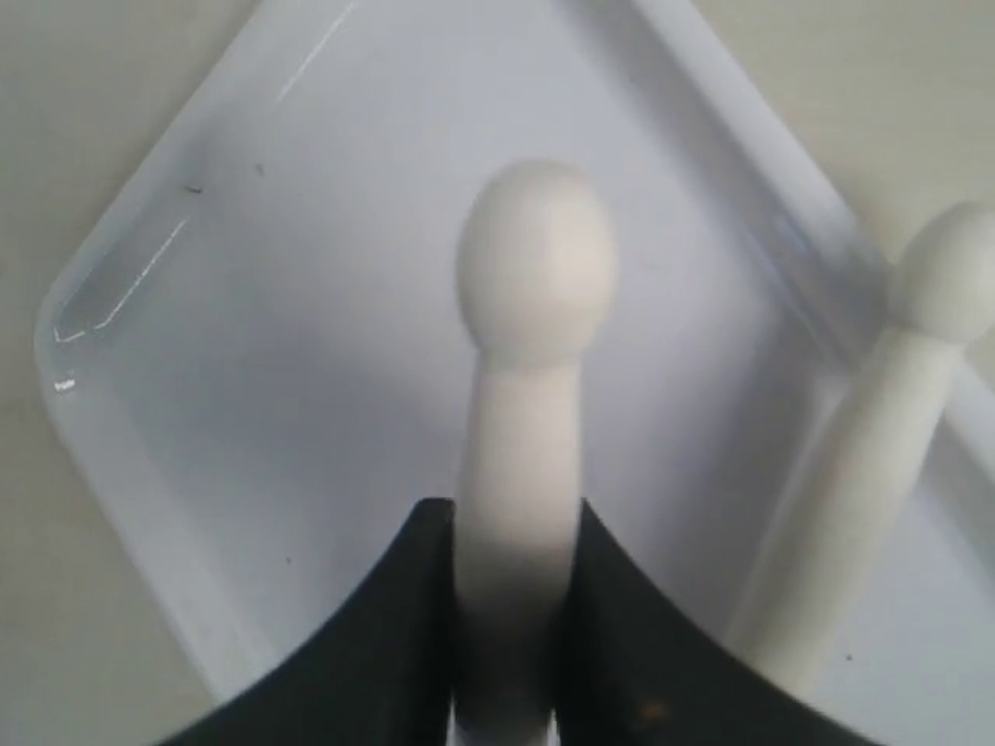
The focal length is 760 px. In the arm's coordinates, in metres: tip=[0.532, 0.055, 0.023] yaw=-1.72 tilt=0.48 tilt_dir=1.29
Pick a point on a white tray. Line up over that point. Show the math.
White tray: pixel (254, 350)
Spot straight below the gripper: (595, 457)
Gap right in the image ≈ -0.092 m
Gap up in the image ≈ 0.006 m
Image right, in the arm's axes = (cos(yaw), sin(yaw)) = (cos(-1.72), sin(-1.72)) = (-0.149, -0.989)
Image up, in the arm's axes = (-sin(yaw), cos(yaw)) = (0.989, -0.149)
Move = gap right × image right + gap up × image up = -0.092 × (-0.149, -0.989) + 0.006 × (0.989, -0.149) = (0.020, 0.090) m
Goal = tip + move = (0.532, 0.055) + (0.020, 0.090) = (0.552, 0.145) m
Length of the move = √(0.020² + 0.090²) = 0.092 m
Lined up before moving (within 0.02 m)? 0.092 ≥ 0.02, so no
